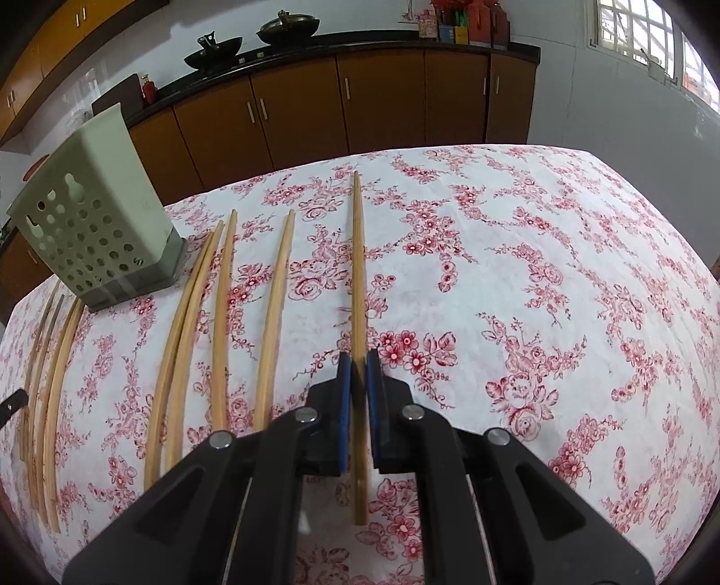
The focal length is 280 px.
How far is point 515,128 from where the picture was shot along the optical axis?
127.1cm

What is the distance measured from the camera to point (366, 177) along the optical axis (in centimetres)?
24.9

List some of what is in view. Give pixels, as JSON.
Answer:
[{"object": "holder", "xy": [94, 225]}]

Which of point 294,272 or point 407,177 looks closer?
point 294,272

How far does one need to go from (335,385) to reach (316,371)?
3.7cm

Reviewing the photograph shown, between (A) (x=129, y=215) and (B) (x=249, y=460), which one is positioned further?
(A) (x=129, y=215)

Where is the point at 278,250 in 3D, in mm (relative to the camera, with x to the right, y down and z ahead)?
(-58, -31, 193)

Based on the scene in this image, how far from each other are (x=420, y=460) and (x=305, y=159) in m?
1.399

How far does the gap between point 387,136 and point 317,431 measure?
143.6cm

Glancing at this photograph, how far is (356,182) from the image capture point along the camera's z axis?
9.47 inches

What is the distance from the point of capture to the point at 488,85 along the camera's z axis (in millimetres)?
1046

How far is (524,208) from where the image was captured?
0.207 meters

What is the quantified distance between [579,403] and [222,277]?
233 mm

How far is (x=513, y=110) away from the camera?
117.0 centimetres

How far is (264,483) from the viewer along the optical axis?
0.051m

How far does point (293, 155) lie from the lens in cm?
120.0

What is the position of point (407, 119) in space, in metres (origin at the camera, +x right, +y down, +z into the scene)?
(0.243, -0.870, 1.174)

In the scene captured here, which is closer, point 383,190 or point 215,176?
point 383,190
